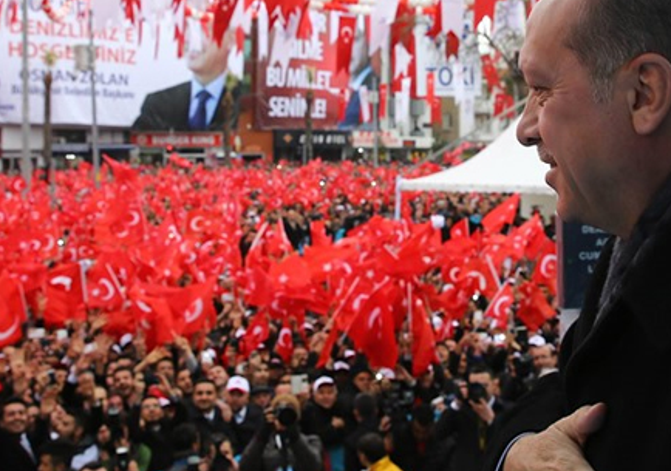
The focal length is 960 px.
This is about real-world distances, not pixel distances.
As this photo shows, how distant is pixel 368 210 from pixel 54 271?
1631cm

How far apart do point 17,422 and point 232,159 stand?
5585 cm

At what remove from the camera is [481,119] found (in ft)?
248

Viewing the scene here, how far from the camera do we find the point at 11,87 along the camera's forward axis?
62.9m

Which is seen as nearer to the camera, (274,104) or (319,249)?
(319,249)

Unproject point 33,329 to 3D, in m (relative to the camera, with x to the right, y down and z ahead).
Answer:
(-3.36, 1.05, 10.51)

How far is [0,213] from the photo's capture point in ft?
58.2

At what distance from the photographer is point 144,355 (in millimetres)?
9509

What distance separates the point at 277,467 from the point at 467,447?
120 cm

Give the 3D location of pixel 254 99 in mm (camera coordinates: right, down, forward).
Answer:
(-6261, -10491, 73662)

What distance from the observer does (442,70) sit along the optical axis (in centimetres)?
2953

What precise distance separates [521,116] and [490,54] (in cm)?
3427

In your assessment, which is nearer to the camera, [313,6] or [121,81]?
[313,6]

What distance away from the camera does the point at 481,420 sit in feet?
20.7

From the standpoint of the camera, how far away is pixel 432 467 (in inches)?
256

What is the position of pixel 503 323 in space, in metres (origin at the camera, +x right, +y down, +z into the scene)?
(1.73, 0.91, 10.03)

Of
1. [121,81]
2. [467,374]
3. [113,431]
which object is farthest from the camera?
[121,81]

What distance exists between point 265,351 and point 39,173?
1056 inches

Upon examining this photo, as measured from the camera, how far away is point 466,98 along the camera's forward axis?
29.8 meters

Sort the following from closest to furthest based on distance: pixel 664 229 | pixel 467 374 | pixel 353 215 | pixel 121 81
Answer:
pixel 664 229
pixel 467 374
pixel 353 215
pixel 121 81

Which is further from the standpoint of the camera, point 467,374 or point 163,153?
point 163,153

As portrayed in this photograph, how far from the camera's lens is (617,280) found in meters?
1.17

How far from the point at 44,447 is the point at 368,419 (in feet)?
7.44
